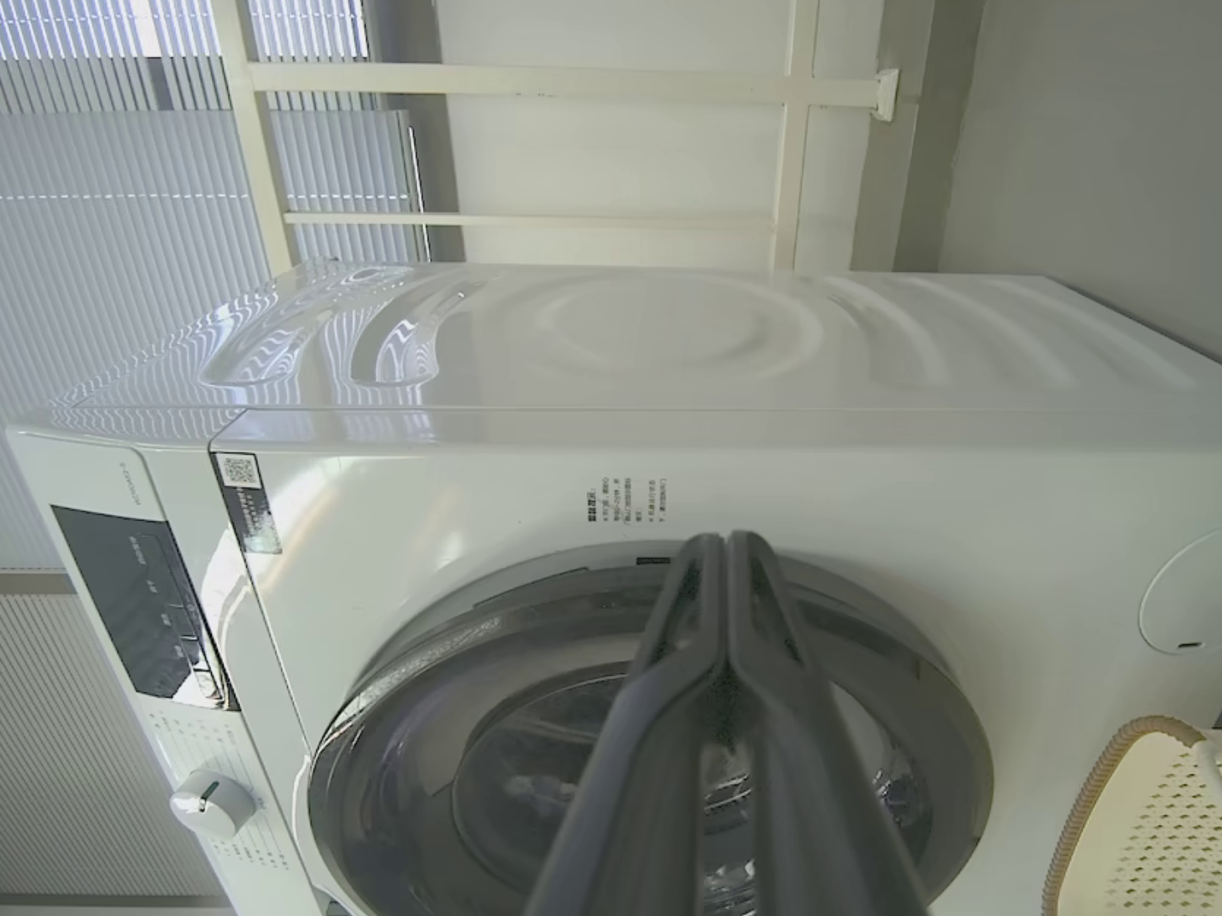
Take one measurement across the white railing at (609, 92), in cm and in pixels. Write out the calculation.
Physical span: about 84.8 cm
Opposite edges: (230, 92), (896, 92)
Span in the image = 896 - 230 = 666 px
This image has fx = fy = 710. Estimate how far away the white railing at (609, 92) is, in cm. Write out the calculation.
Depth = focal length * physical span / span in the image = 710 * 84.8 / 666 = 90.4 cm
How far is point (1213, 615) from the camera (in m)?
0.445
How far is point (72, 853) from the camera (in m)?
1.596
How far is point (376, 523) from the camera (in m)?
0.388
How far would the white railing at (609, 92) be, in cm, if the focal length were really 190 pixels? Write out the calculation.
Depth = focal length * physical span / span in the image = 190 * 84.8 / 666 = 24.2 cm
